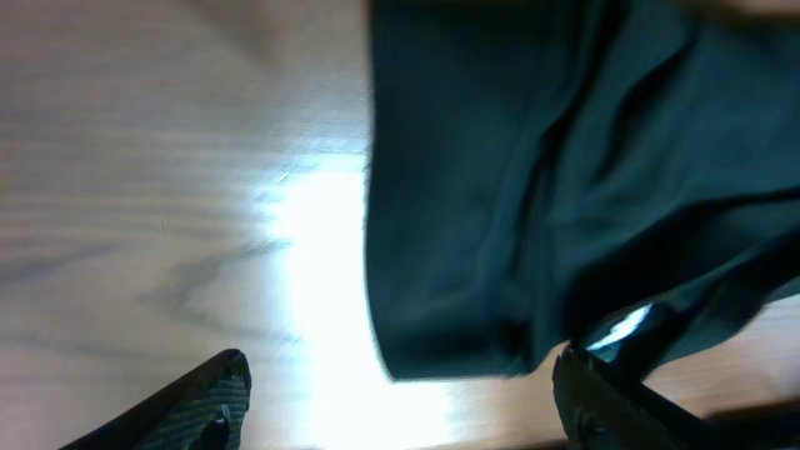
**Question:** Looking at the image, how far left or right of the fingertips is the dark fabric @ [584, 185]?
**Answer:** 8.5 cm right

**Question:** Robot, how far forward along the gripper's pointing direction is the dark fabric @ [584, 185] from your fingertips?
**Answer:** 10.7 cm

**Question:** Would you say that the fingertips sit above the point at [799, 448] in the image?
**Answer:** yes

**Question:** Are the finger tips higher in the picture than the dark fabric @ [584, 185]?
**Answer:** no

